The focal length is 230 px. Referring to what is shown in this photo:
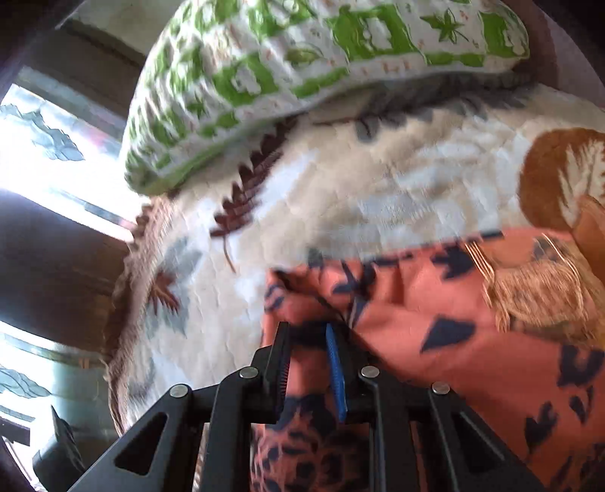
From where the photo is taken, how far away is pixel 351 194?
14.6 centimetres

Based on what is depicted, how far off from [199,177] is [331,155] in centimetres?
21.1

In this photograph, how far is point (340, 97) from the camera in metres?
0.162

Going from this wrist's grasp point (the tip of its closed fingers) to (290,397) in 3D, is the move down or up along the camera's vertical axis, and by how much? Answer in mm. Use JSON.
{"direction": "down", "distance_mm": 26}

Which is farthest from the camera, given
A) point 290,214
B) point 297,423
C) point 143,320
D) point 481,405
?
point 143,320

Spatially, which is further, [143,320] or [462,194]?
[143,320]

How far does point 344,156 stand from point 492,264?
0.404ft

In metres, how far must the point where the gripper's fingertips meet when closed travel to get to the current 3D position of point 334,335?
0.030

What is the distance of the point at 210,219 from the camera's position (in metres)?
0.242

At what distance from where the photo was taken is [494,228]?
0.096 meters

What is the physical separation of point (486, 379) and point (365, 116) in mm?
188

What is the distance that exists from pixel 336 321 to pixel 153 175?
1.034 feet

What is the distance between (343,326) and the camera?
110 mm

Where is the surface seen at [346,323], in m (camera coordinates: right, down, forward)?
(0.019, 0.028, 0.111)

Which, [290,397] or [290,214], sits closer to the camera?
[290,397]

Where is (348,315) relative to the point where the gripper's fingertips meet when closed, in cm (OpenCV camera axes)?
(1.9, -1.2, -1.8)

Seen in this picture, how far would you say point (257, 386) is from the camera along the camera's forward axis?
74mm

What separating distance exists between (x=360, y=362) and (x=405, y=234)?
2.99 inches

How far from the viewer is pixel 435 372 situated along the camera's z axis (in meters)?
0.078

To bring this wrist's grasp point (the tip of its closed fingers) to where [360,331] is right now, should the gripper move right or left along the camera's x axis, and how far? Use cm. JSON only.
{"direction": "right", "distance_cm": 2.4}

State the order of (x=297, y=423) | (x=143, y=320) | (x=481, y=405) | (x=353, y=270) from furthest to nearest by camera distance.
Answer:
(x=143, y=320) > (x=353, y=270) > (x=297, y=423) > (x=481, y=405)

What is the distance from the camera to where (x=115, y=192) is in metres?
0.524

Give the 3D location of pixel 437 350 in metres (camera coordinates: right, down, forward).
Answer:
(0.054, 0.034, 0.080)

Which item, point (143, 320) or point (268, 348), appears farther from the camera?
point (143, 320)

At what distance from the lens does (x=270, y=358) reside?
0.292ft

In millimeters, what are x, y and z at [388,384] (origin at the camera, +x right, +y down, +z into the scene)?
(28, 41, 69)

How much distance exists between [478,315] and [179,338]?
255 mm
